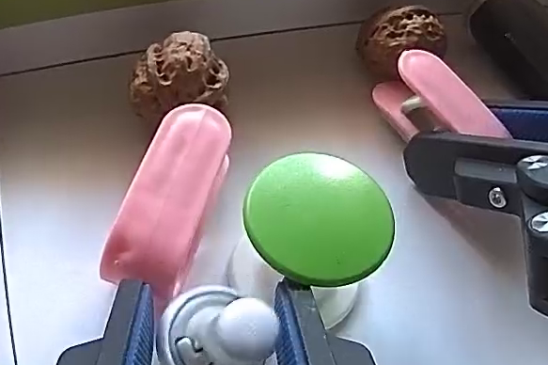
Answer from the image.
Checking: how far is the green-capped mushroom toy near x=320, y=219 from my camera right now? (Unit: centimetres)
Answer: Roughly 12.0 centimetres.
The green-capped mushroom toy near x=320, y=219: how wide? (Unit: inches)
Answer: My estimate is 1.2 inches.
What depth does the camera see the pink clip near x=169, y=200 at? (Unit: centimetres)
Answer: It's roughly 12.8 centimetres from the lens.
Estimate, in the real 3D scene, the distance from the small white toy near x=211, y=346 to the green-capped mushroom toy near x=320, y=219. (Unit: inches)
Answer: About 1.4 inches, straight-line.
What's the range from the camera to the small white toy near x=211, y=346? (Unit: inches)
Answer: Depth: 4.3 inches.
